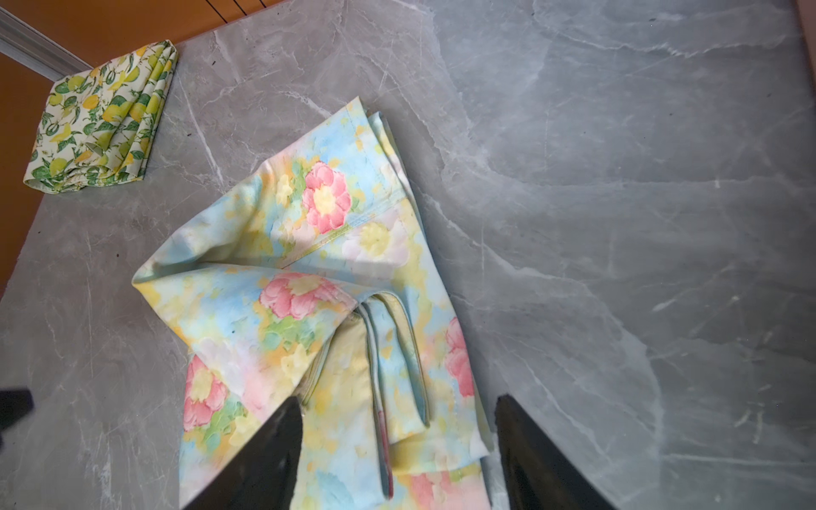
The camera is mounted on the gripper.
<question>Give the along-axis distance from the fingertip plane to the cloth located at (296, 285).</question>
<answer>About 8.3cm.</answer>
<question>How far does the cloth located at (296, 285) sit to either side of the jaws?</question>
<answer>6.0cm to the left.</answer>
